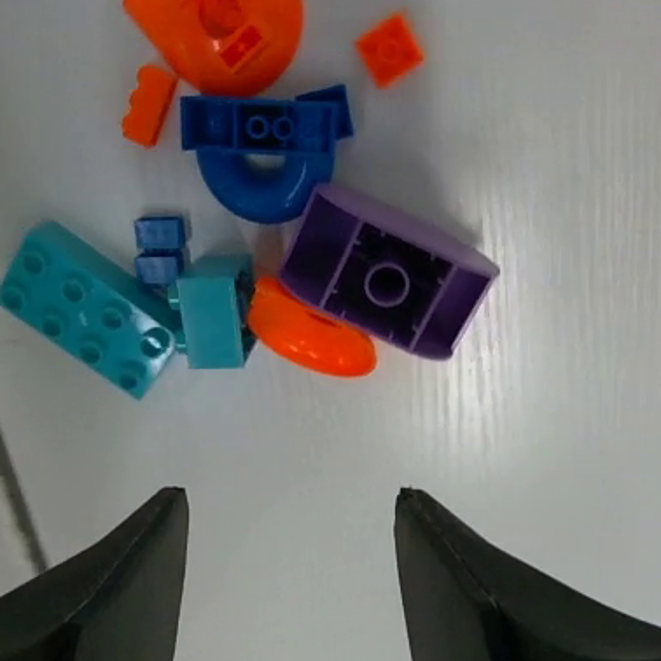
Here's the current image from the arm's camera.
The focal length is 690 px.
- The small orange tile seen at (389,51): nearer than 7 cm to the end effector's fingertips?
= no
